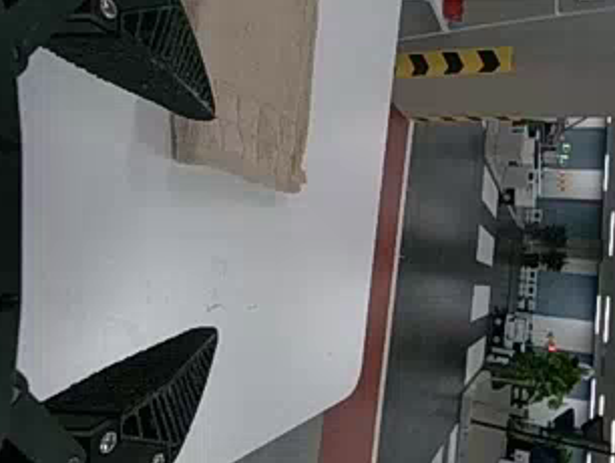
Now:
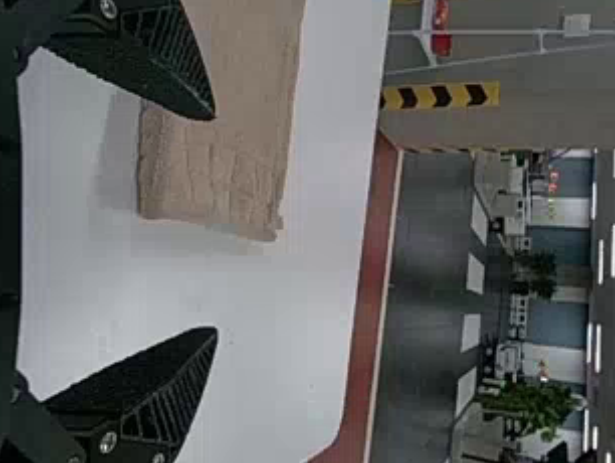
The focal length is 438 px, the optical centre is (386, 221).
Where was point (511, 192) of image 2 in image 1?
[522, 163]
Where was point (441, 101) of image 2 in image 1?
[452, 68]
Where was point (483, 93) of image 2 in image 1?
[496, 59]
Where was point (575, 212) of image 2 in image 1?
[587, 184]
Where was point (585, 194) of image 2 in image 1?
[598, 165]
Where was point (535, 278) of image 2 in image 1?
[545, 251]
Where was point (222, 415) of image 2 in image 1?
[252, 358]
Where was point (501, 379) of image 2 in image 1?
[510, 349]
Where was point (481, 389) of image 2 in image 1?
[490, 358]
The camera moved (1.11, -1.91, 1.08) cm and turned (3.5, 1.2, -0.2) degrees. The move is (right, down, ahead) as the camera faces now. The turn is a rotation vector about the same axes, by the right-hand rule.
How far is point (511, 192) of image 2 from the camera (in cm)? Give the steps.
Same point in image 1: (522, 163)
Lens distortion: small
Corrected for the turn = (522, 163) rotated by (-3.5, -1.2, 0.2) degrees = (511, 191)
Shift in y = 191 - 192 = -1 px, too small to triangulate
Depth ≈ 831.8 cm
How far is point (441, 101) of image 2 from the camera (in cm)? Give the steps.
Same point in image 1: (452, 68)
Lens distortion: small
Corrected for the turn = (452, 68) rotated by (-3.5, -1.2, 0.2) degrees = (442, 98)
Shift in y = 98 - 101 = -3 px, too small to triangulate
Depth ≈ 238.3 cm
